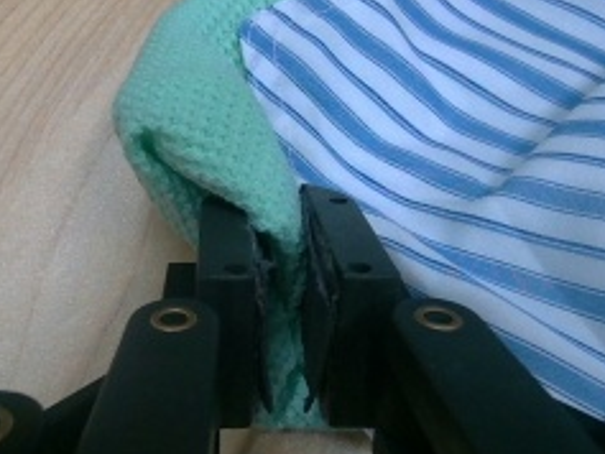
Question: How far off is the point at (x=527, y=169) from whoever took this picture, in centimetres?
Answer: 11.1 centimetres, roughly.

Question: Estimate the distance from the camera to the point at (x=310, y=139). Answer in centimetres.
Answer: I'd say 10.9 centimetres.

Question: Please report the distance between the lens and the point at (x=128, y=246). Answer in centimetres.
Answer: 10.9 centimetres.

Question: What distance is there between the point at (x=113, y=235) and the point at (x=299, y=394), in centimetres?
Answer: Best guess: 4.9 centimetres.

